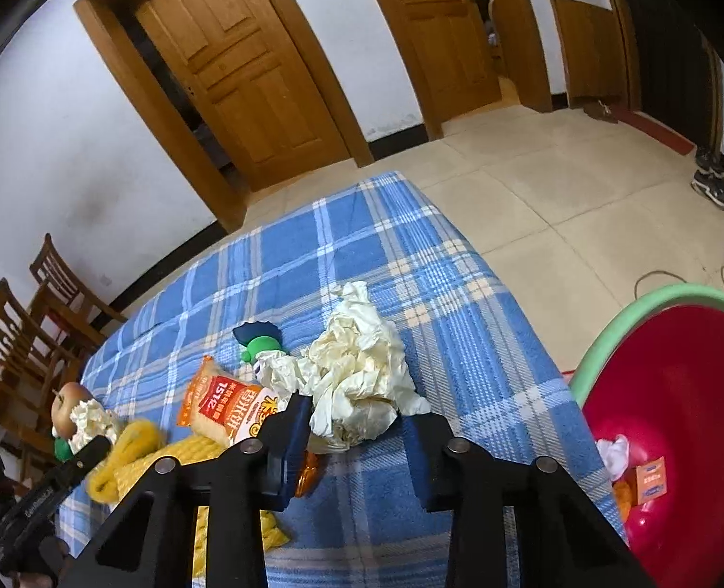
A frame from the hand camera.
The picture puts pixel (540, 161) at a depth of 110 centimeters.
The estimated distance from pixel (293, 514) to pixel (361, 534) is 4 centimeters.
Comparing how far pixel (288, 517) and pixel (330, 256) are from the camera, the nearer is pixel (288, 517).
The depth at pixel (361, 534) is 9 centimeters.
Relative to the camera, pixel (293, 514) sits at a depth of 11 centimeters.
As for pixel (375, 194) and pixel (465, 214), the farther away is pixel (465, 214).
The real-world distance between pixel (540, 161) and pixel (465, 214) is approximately 55 centimeters.
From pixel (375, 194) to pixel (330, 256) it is 8 centimeters.
